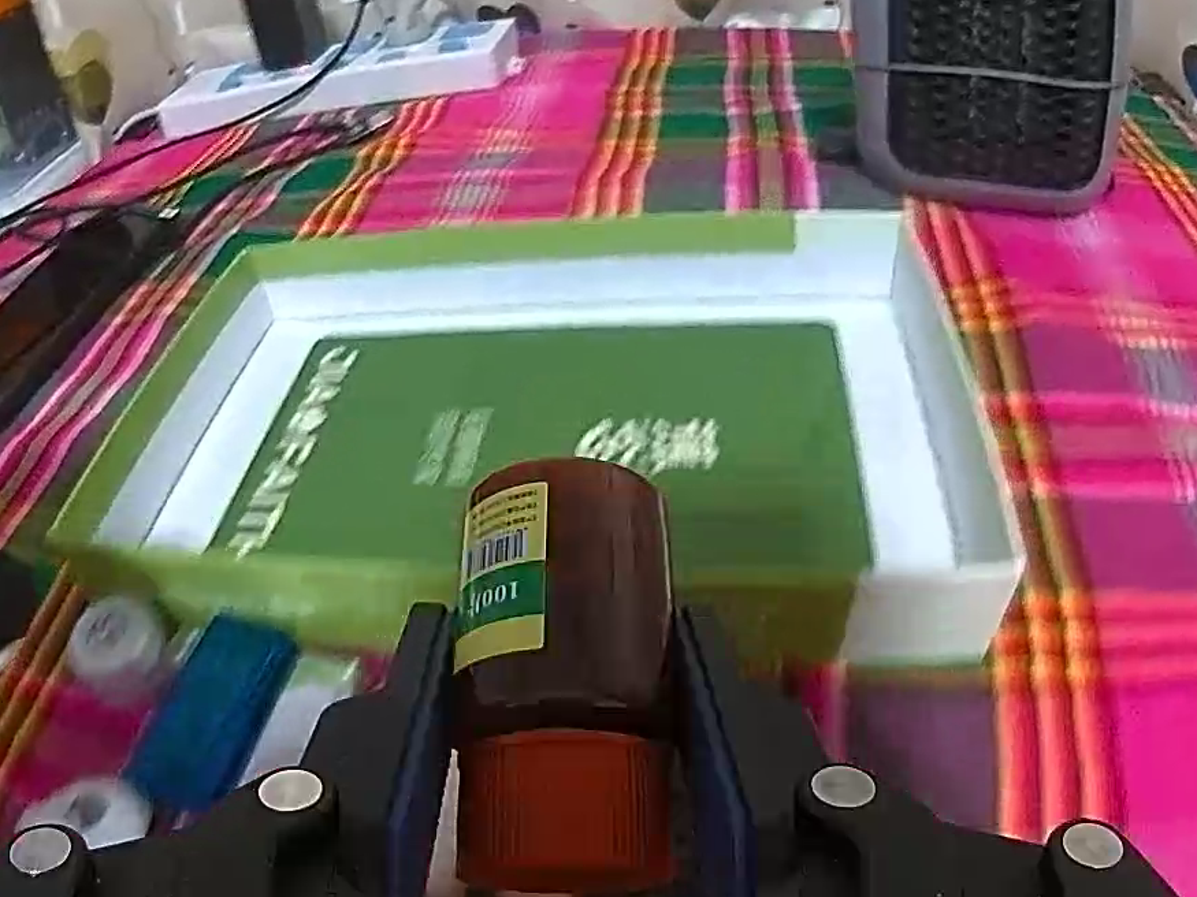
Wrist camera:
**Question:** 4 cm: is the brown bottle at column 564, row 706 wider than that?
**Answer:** No

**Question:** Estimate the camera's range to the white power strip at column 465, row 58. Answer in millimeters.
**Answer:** In camera coordinates, the white power strip at column 465, row 58 has a depth of 475 mm.

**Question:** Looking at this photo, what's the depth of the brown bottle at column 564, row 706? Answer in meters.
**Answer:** In this image, the depth of the brown bottle at column 564, row 706 is roughly 0.093 m.

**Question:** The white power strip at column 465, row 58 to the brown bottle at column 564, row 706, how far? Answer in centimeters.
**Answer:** The distance separating the white power strip at column 465, row 58 and the brown bottle at column 564, row 706 is roughly 45.9 cm.

